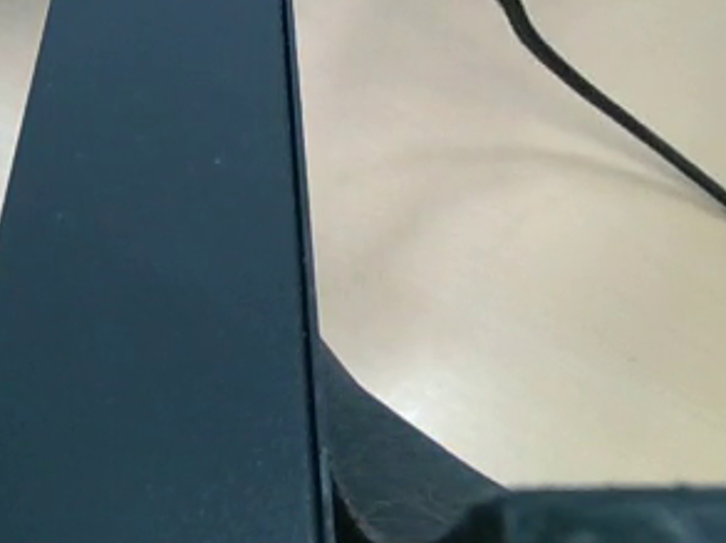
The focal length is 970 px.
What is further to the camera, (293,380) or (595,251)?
(595,251)

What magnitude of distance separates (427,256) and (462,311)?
0.094 ft

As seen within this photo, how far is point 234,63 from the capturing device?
0.10m

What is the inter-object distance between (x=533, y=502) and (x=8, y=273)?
5.8 centimetres

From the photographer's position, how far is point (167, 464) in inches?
2.78

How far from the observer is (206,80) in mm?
100

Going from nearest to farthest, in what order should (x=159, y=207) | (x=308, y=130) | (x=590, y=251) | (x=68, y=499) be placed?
(x=68, y=499) → (x=159, y=207) → (x=308, y=130) → (x=590, y=251)

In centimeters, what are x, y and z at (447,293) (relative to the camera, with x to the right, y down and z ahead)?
(3.6, 1.0, 44.6)

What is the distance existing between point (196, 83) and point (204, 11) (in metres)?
0.01

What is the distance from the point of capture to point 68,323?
0.08 m

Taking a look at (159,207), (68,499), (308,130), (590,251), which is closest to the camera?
(68,499)

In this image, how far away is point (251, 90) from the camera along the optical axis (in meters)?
0.10

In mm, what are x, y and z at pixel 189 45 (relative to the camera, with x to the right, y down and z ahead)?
(-19, -25, 103)

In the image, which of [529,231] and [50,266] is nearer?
[50,266]

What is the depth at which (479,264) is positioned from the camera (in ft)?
1.50

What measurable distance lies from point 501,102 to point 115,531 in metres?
0.45

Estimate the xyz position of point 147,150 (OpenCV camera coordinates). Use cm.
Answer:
(-2.1, -1.2, 9.3)

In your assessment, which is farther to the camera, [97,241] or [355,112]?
[355,112]

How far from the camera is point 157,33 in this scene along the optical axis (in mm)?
104

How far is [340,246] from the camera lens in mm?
432

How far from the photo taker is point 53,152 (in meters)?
0.09
